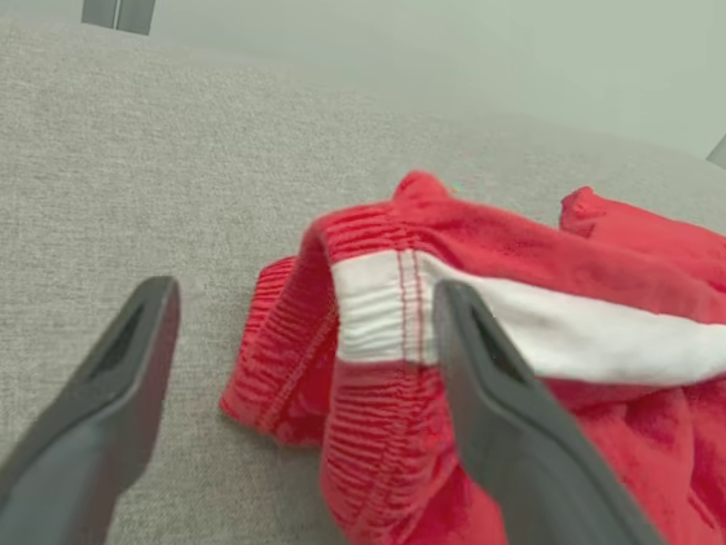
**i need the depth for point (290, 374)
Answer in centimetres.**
17.1 centimetres, roughly.

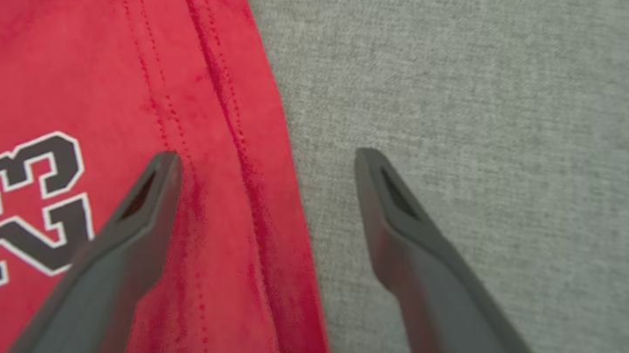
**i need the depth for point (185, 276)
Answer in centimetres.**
10.0 centimetres, roughly.

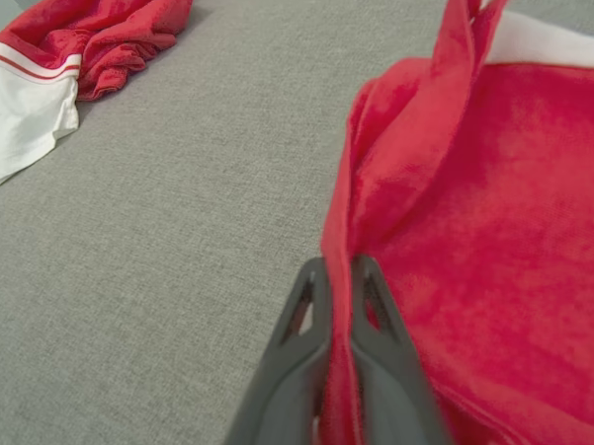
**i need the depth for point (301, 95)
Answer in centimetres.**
28.1 centimetres, roughly.

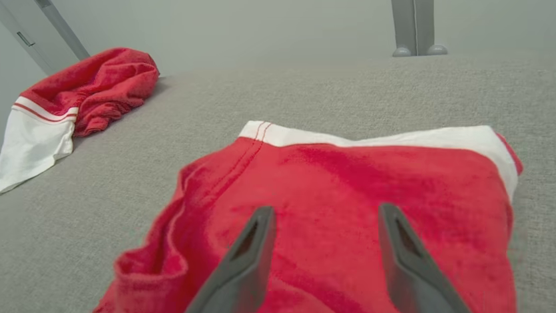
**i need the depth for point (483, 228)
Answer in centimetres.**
11.6 centimetres, roughly.

